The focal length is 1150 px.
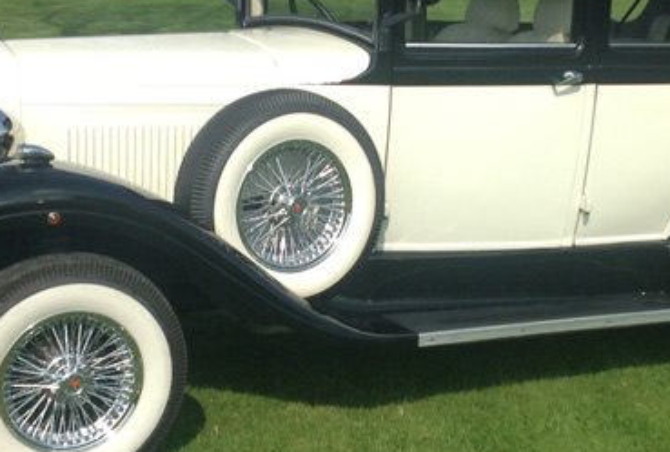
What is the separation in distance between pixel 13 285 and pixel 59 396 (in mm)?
435

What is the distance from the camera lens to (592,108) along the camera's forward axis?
486 cm

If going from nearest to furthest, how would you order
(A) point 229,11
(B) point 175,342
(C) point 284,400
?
1. (B) point 175,342
2. (C) point 284,400
3. (A) point 229,11

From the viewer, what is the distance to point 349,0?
483 centimetres

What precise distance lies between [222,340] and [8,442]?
1.64 m

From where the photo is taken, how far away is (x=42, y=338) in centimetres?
399

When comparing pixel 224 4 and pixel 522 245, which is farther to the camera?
pixel 224 4

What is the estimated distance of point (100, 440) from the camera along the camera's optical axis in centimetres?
410

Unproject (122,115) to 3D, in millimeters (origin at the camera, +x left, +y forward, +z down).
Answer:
(827, 4496, -433)

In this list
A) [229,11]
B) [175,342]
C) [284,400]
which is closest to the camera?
[175,342]

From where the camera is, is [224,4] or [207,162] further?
[224,4]

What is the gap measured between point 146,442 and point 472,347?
6.41 feet

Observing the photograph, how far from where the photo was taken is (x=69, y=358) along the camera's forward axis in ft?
13.2

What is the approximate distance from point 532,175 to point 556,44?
0.56 meters

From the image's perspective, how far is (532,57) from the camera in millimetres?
4733

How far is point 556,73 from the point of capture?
476 centimetres

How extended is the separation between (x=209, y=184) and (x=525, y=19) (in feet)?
5.44

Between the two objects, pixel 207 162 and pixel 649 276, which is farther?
pixel 649 276

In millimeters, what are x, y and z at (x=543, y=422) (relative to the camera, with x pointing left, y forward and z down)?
(-852, 4735, 797)

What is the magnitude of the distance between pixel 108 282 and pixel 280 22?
188 centimetres

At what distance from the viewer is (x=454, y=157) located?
4751 millimetres

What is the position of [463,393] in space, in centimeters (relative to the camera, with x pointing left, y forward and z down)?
(-56, 503, 72)

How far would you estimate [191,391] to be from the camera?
4.91 meters
